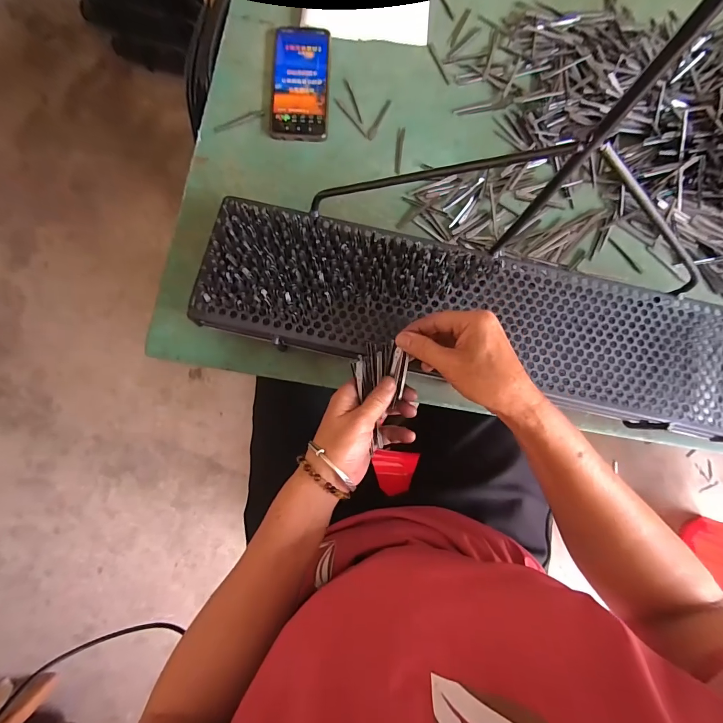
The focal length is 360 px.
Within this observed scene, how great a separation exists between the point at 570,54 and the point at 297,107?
39.2cm

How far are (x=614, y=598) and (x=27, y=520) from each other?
1371mm

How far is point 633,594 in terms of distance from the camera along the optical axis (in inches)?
11.58

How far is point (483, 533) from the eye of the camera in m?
0.389

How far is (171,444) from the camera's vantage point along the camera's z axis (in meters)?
1.016

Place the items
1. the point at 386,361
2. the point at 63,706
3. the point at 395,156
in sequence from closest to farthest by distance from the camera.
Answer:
the point at 386,361 < the point at 395,156 < the point at 63,706

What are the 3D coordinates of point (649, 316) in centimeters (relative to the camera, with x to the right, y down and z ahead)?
(32.1, -4.9, 39.5)

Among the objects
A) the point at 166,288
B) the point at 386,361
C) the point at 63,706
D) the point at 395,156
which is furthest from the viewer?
the point at 63,706

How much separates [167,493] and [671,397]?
3.651 ft

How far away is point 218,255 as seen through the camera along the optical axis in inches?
14.52

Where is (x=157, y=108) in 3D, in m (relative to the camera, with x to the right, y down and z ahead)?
(-0.647, -0.805, 1.144)

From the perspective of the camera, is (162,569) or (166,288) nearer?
(166,288)

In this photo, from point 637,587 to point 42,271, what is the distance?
1450 millimetres

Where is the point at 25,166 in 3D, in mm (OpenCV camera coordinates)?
(-992, -575, 1068)

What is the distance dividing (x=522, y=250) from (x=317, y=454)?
370 millimetres

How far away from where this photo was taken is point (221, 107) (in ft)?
1.584

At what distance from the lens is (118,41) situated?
1086 millimetres

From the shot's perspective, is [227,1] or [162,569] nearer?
[227,1]

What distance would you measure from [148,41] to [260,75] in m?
0.956

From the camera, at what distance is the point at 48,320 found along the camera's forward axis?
1.045m

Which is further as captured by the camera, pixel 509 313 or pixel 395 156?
pixel 395 156

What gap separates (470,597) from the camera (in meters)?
0.243

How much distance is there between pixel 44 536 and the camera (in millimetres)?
1016
